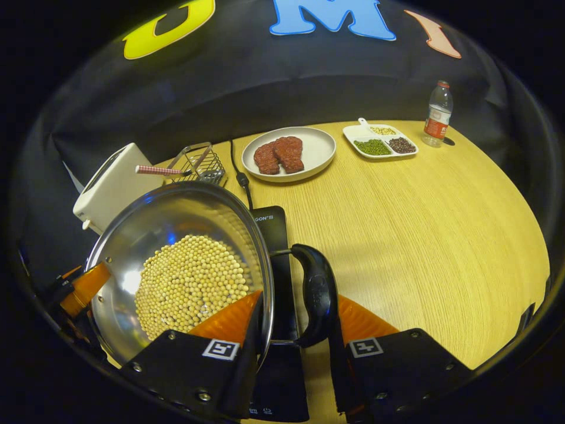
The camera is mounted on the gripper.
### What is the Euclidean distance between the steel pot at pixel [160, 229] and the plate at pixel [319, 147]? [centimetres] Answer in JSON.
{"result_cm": 36.9}

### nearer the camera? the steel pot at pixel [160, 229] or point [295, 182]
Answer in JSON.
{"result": "steel pot at pixel [160, 229]"}

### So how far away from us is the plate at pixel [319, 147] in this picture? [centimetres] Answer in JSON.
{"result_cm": 40.5}

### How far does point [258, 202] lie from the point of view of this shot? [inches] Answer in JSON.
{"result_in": 13.4}

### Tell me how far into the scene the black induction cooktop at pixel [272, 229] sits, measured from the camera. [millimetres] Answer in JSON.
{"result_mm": 221}

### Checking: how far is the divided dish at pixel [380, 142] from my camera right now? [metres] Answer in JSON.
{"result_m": 0.373}

